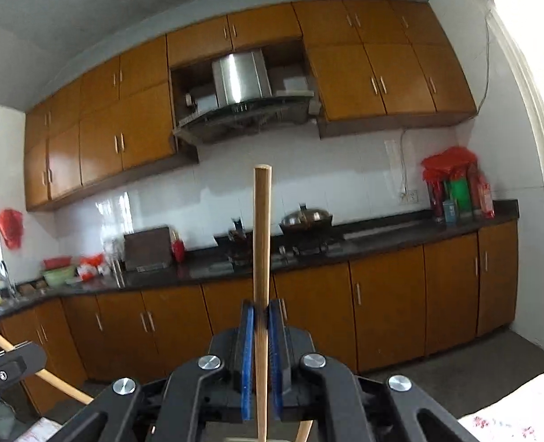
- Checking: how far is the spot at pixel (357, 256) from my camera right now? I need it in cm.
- 129.4 centimetres
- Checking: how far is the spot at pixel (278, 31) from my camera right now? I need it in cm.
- 150.2 centimetres
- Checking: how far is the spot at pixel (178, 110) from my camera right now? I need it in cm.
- 165.6 centimetres
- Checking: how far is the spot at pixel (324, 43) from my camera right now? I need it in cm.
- 148.1 centimetres
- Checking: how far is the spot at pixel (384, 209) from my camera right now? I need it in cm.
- 183.7 centimetres
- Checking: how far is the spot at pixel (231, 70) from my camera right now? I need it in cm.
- 157.7 centimetres
